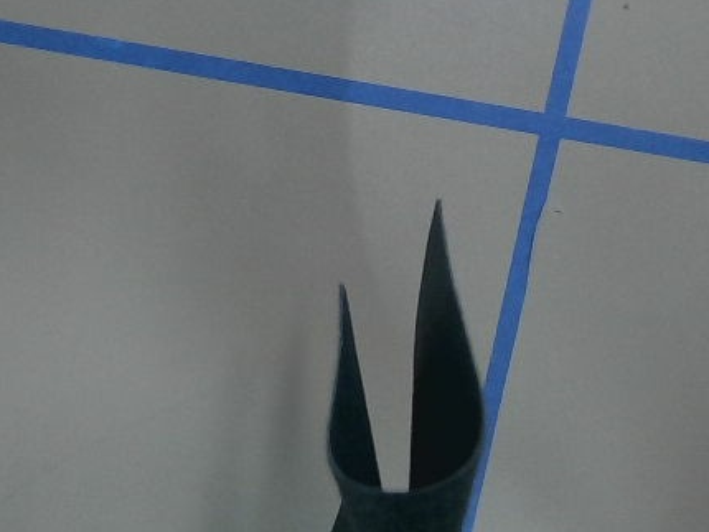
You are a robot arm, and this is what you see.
Query: How far does the camera sit from point <124, 341> (inches)? Roughly is fine. Write numbers in words.
Result: fourteen inches
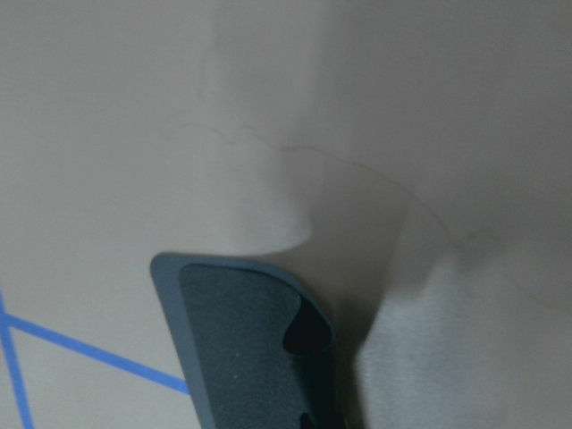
Query: How far does the camera sit from point <136, 46> (inches)? Roughly is fine. Write numbers in words.
Result: five inches
